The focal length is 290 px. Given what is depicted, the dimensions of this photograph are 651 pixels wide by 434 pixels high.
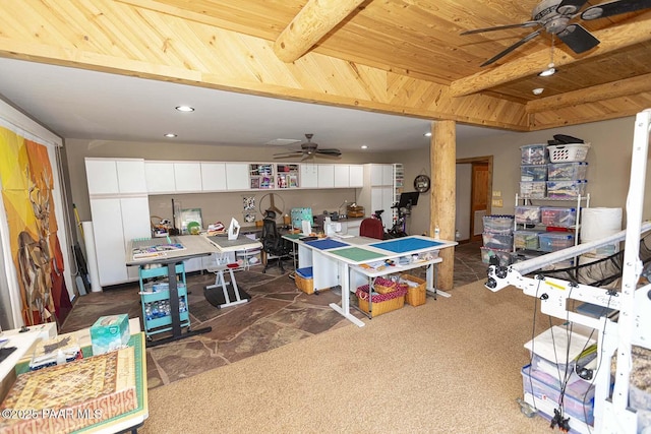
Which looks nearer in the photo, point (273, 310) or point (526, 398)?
point (526, 398)

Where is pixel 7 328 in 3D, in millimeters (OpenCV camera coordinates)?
(-2394, 843, 2215)

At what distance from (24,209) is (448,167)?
4.57m

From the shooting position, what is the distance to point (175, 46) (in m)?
2.10

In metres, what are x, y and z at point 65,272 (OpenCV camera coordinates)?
(-3.46, 0.74, 3.92)

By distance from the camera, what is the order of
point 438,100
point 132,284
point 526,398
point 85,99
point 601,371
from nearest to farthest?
1. point 601,371
2. point 526,398
3. point 85,99
4. point 438,100
5. point 132,284

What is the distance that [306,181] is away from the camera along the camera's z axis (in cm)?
660

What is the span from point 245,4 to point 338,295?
346 centimetres

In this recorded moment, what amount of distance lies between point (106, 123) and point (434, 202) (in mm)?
4420

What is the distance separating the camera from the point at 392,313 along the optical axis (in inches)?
141

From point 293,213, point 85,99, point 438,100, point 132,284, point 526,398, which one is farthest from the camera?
point 293,213

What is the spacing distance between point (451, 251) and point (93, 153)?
594 centimetres

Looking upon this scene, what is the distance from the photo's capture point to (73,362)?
1294 mm

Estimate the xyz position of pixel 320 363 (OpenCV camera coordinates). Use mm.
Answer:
(-41, 1315, 2641)

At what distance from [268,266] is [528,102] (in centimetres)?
530

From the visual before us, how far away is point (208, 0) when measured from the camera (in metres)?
1.88

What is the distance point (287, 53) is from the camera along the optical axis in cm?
234

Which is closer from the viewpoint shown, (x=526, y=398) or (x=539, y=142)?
(x=526, y=398)

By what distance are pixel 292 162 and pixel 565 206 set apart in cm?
509

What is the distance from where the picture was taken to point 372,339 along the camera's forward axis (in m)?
3.00

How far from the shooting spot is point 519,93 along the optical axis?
164 inches

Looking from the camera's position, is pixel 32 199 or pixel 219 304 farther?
pixel 219 304

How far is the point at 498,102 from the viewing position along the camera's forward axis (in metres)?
4.43
